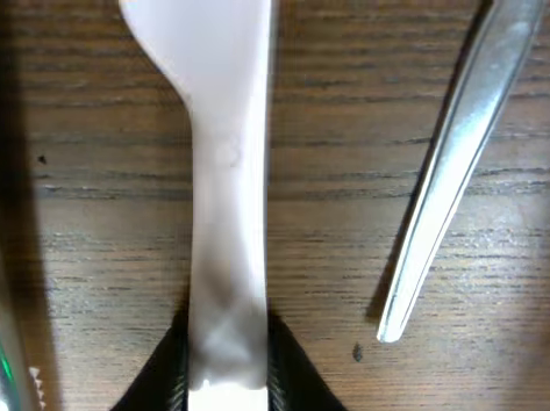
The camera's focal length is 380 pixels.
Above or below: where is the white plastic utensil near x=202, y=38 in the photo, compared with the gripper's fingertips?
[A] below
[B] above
[B] above
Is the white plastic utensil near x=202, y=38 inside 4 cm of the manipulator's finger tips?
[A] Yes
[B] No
[B] No
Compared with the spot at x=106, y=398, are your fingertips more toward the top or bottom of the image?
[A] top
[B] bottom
[A] top
